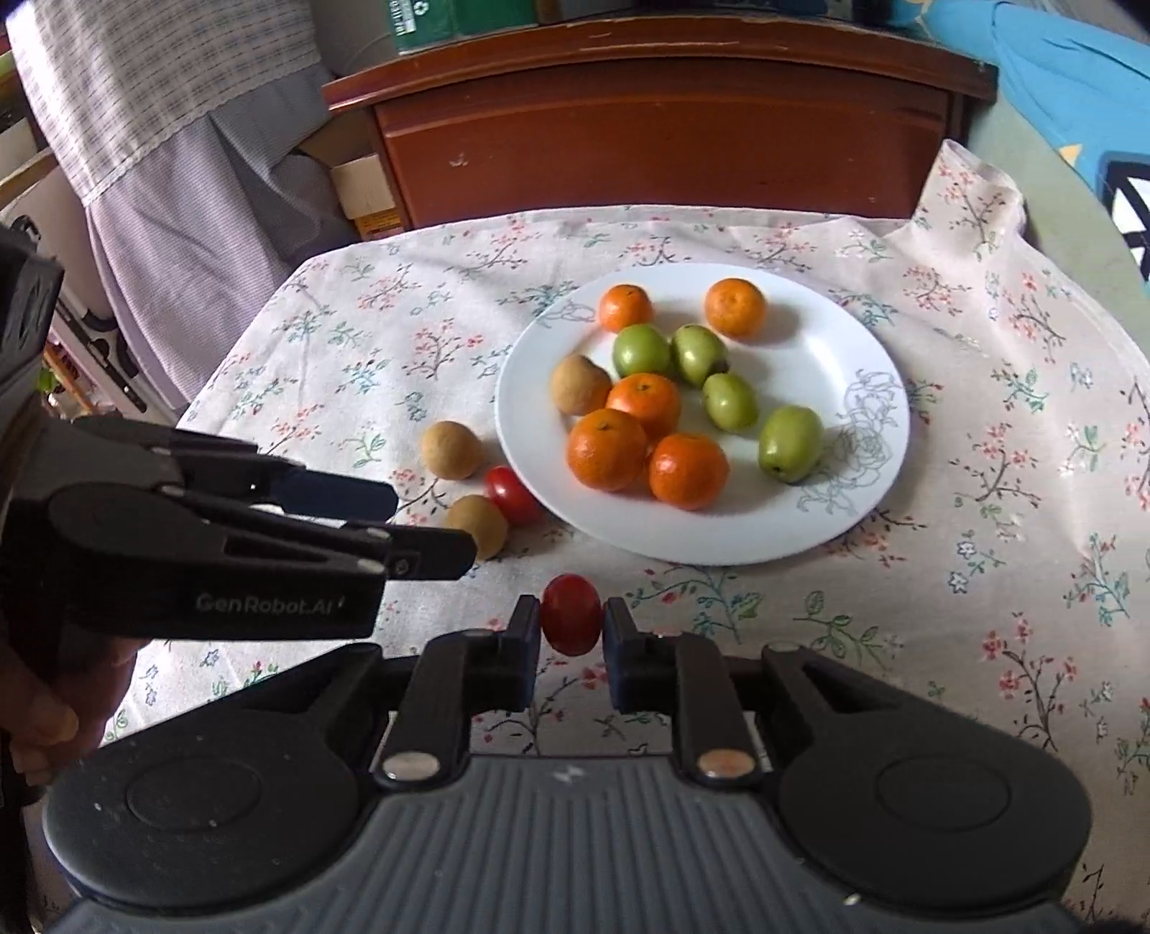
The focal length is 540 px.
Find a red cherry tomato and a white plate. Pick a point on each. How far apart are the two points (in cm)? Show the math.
Red cherry tomato: pixel (513, 493), depth ≈ 22.5 cm
White plate: pixel (848, 360), depth ≈ 24.7 cm
Gap in the image plane ≈ 18.3 cm
Depth gap = 24.7 − 22.5 = 2.2 cm
Distance = √(gap in the image plane² + depth gap²) = √(18.3² + 2.2²) = 18.4 cm
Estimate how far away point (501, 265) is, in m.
0.37
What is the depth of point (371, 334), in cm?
34.7
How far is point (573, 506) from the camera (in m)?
0.22
